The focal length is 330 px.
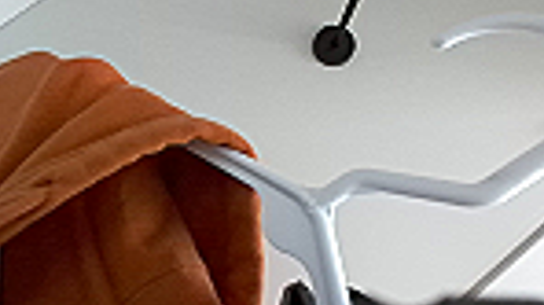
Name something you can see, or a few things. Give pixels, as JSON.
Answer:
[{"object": "garment", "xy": [82, 203]}, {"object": "white hanger", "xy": [317, 211]}]

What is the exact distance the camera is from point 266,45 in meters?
0.334

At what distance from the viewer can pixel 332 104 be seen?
332 millimetres

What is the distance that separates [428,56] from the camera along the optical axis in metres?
0.345

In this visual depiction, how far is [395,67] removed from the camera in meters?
0.339

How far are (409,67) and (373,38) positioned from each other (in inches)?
1.86

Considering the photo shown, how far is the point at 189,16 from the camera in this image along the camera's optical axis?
1.090 feet

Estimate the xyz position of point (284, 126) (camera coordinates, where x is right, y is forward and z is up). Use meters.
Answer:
(0.013, 0.344, 0.027)

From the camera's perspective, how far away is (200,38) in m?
0.333

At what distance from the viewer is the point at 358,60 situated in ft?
1.108

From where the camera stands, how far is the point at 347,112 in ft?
1.092

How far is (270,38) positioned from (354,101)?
105 mm

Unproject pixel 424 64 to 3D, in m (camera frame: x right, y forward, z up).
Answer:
(0.154, 0.342, 0.089)

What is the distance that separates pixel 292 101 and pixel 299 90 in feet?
0.043
